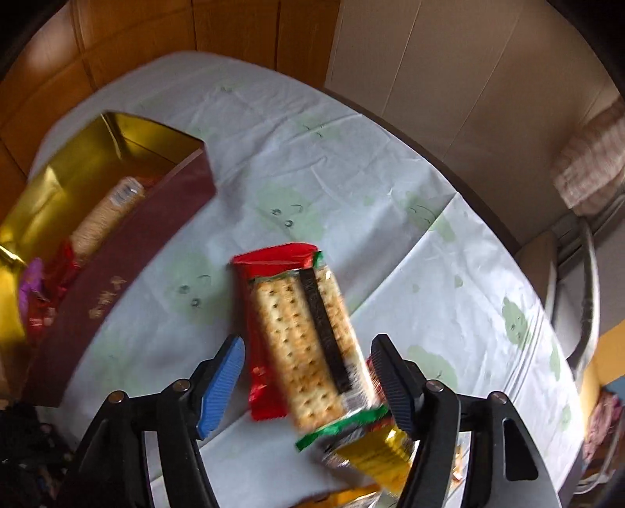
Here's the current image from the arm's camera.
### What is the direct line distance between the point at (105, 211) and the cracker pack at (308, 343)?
20.5 cm

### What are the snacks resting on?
A round table with a pale, patterned cloth

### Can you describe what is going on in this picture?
A black two-fingered gripper is held over a round table with a pale cover, close to some wrapped snacks including a clear pack of crackers. A dark red box with a shiny gold inside sits on the left with more packets in it. Wood panelling and a paler wall are visible behind the table.

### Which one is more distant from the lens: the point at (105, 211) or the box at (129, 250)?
the point at (105, 211)

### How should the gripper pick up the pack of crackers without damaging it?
Close gently on its sides and lift slowly, since the crackers could easily break.

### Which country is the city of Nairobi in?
Nairobi is in Kenya.

